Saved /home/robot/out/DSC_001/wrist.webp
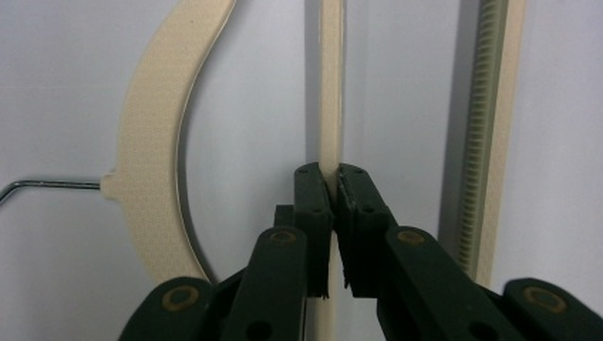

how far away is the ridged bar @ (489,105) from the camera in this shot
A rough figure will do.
9 centimetres
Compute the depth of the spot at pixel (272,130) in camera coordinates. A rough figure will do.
10 centimetres
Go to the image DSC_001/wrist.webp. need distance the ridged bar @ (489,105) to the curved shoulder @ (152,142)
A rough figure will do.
11 centimetres
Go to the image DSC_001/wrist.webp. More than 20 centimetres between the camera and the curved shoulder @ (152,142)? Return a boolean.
false
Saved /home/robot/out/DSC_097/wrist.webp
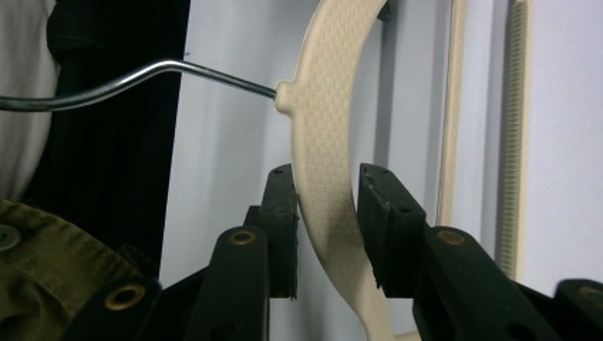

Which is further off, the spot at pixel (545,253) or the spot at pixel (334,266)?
the spot at pixel (545,253)
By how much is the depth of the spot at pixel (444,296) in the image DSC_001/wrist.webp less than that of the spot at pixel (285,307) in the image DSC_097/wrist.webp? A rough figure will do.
9 centimetres
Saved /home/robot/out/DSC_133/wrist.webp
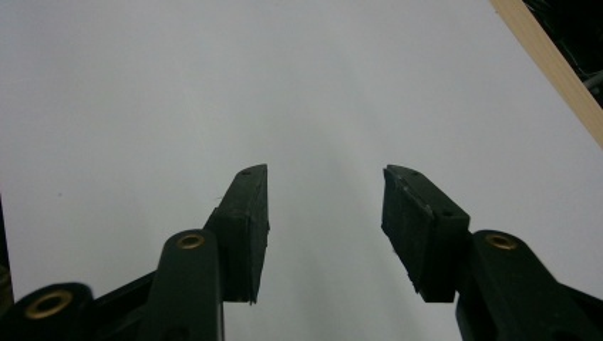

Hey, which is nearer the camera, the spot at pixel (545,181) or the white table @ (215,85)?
the white table @ (215,85)
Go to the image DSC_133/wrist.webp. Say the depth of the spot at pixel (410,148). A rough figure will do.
27 centimetres
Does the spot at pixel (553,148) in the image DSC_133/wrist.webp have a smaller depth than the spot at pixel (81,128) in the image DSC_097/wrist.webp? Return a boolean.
false
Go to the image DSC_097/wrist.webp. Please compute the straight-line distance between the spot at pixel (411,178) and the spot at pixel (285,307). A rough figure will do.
8 centimetres
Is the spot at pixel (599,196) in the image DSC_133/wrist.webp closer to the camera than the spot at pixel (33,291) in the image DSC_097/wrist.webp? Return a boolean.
false
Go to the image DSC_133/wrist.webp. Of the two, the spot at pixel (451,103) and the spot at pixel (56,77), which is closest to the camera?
the spot at pixel (56,77)
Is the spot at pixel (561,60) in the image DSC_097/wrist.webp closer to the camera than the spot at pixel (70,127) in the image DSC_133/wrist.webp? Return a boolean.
true
